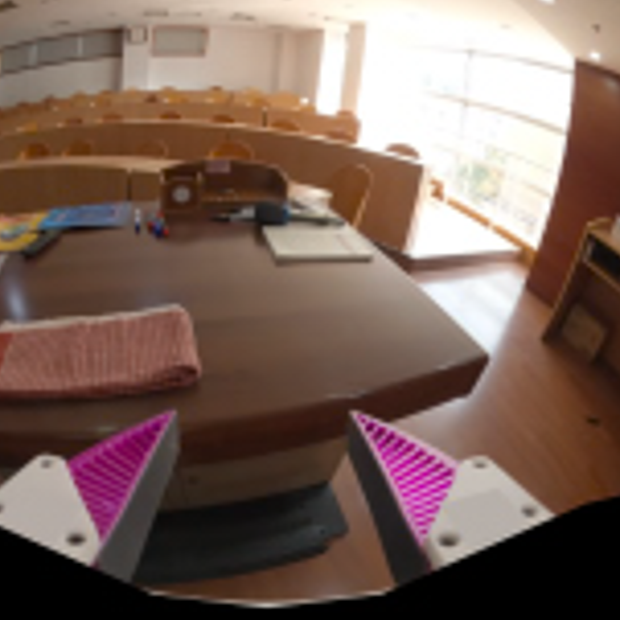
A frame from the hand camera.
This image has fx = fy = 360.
Which is farther out, the spot at [256, 141] or the dark brown table at [301, 338]? Write 'n/a' for anything that's not in the picture.
spot at [256, 141]

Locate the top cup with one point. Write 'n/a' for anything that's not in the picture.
n/a

